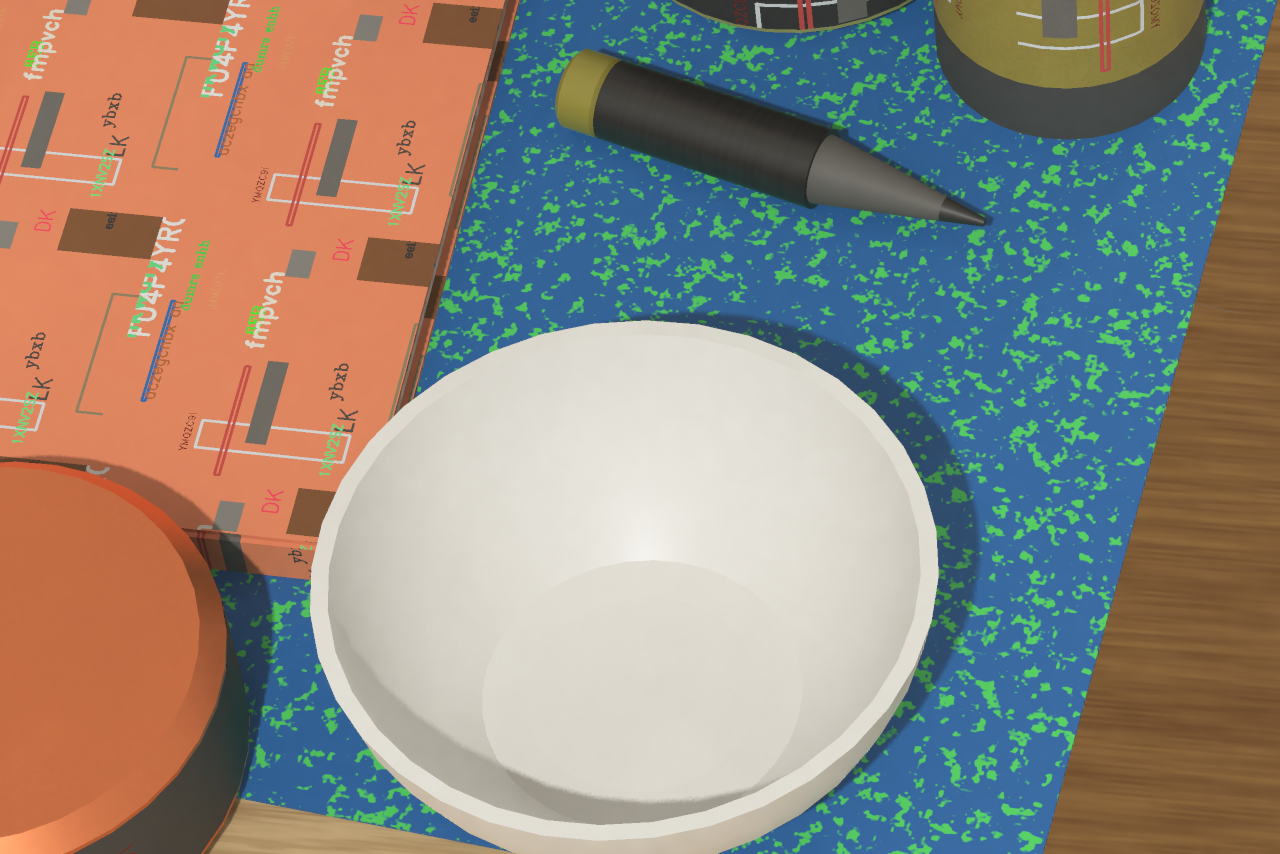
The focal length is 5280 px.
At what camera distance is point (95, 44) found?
3.309 ft

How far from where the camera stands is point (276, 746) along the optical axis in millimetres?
923

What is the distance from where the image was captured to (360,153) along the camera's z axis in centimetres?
98.7

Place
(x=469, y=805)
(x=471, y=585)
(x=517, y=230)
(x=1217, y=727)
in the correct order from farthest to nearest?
1. (x=1217, y=727)
2. (x=517, y=230)
3. (x=471, y=585)
4. (x=469, y=805)

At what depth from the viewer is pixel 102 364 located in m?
0.96

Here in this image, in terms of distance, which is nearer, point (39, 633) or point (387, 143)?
point (39, 633)

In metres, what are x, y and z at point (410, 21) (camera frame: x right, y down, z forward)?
(-0.044, -0.077, 1.005)

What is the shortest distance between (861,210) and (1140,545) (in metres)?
0.75

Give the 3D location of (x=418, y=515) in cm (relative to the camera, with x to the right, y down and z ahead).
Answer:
(-3.9, 1.5, 91.9)

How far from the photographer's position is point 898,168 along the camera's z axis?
987mm

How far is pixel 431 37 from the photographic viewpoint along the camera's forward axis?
39.47 inches

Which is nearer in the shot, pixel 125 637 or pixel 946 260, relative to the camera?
pixel 125 637

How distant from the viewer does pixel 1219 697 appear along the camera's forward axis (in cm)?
168.0

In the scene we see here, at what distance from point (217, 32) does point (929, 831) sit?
0.727ft

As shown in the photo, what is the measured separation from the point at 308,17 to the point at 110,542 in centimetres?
14.2

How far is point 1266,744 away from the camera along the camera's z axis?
1.67m

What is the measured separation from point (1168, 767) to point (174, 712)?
820mm

